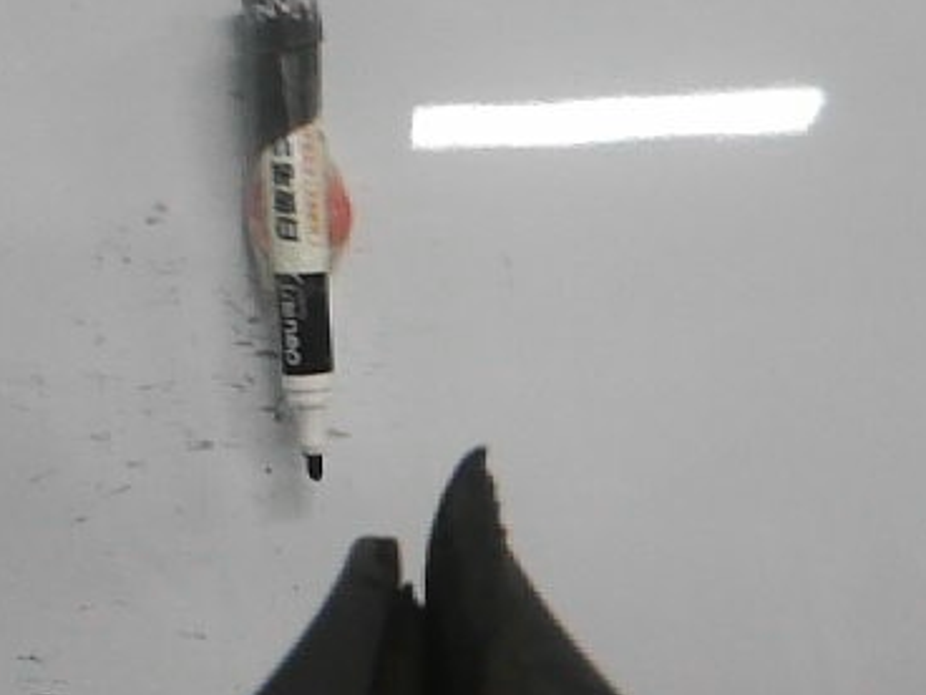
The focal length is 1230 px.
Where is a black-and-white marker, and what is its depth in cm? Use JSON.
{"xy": [298, 212], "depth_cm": 32.9}
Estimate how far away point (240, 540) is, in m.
0.365
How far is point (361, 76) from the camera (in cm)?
35.2
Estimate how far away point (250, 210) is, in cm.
34.2
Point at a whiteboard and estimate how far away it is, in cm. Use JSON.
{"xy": [884, 449], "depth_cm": 37.7}
